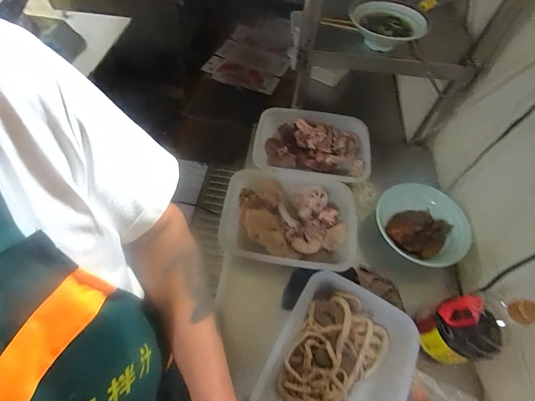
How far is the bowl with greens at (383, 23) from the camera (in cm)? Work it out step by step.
Edge pixels: (351, 23), (428, 23)
Physical size ≈ 21.1 cm
Apparent size = 428 - 351 = 77 px
Focal length ≈ 300 px
Depth = focal length * physical size / apparent size = 300 * 21.1 / 77 = 82.2 cm
